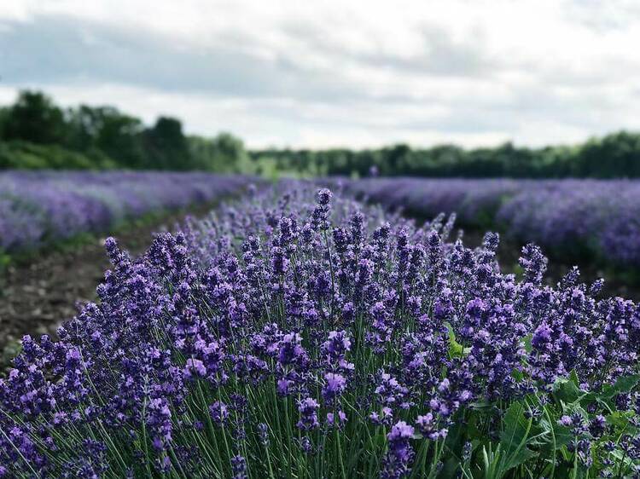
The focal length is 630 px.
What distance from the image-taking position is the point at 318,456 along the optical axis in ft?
5.69

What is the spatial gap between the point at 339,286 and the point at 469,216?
11.6 meters

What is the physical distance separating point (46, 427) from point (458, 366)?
1.36 meters

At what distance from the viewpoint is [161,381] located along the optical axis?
1938 millimetres

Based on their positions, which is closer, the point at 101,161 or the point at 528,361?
the point at 528,361

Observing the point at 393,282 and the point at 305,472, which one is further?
the point at 393,282

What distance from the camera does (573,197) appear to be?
10180 mm

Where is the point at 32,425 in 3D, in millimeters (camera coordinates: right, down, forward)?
(-1039, 675, 2279)

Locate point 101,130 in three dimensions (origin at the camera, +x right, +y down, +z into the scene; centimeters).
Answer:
(-1932, -964, 5581)

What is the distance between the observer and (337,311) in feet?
7.54

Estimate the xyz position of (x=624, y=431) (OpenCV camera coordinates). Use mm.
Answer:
(1021, 646, 2113)

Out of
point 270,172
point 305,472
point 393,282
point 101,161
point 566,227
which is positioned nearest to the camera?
point 305,472

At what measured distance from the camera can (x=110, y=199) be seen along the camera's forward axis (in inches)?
496

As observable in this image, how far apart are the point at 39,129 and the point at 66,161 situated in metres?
10.5

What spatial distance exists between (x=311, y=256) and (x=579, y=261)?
7.14 m

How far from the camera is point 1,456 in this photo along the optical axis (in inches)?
80.4

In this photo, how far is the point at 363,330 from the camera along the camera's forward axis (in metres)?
2.20

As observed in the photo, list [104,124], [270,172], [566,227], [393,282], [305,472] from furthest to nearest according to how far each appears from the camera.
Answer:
[104,124] > [270,172] > [566,227] > [393,282] > [305,472]

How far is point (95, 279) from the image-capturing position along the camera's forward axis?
7469 millimetres

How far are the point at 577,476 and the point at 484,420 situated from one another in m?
0.31

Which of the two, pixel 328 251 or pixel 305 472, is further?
pixel 328 251

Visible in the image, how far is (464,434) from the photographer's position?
2078 mm

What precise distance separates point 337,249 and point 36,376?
3.44 ft
